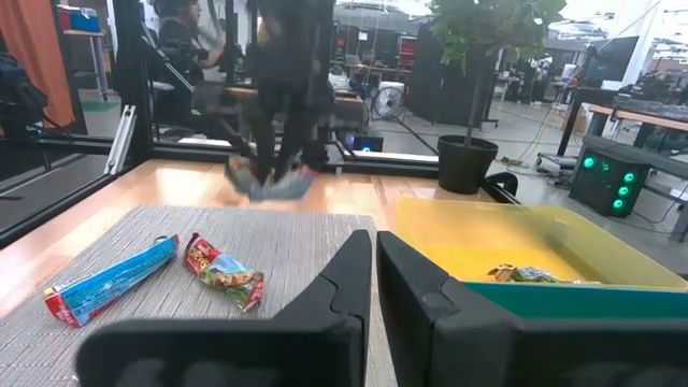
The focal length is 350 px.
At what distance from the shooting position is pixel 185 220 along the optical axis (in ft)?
1.60

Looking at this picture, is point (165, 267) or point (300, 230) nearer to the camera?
point (165, 267)

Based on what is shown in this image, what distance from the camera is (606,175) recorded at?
10.212 feet

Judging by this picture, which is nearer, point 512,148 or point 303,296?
point 303,296

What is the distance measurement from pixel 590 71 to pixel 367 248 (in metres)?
4.92

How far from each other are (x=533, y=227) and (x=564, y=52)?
495.5cm

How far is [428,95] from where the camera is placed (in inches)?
195.00

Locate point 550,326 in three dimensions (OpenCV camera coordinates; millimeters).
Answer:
(21, 13, 35)

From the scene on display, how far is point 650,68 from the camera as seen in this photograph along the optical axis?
3656mm

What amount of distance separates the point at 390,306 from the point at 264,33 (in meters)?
0.30

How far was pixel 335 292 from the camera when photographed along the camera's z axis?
0.218 ft

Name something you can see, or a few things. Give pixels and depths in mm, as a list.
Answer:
- yellow tray [505,249]: 491 mm

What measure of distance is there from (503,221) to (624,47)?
4.51 metres

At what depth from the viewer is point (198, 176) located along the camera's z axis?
65.8 cm

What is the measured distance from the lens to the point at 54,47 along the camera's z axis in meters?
2.59

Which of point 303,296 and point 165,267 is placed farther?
point 165,267

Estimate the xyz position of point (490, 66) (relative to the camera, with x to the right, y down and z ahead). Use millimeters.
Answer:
(279, -238, 648)

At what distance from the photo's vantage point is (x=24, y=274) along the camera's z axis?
354 millimetres
